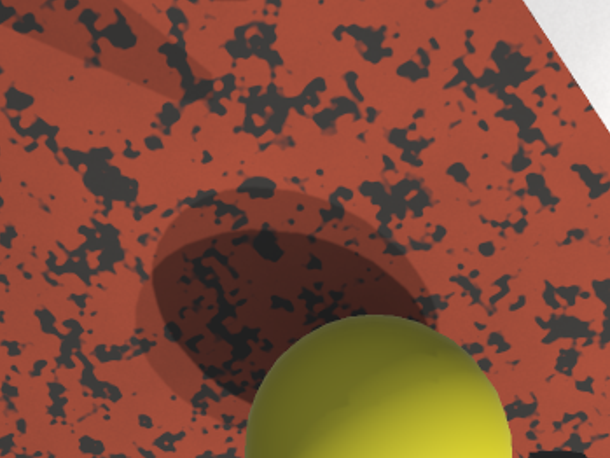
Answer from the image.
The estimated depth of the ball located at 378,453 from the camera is 17.0cm.
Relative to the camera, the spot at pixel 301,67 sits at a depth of 18.8cm.
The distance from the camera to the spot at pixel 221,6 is 18.2cm.
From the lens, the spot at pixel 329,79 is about 18.9cm away.
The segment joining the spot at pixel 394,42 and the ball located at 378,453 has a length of 8.1cm.
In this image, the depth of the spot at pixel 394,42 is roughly 18.5cm.
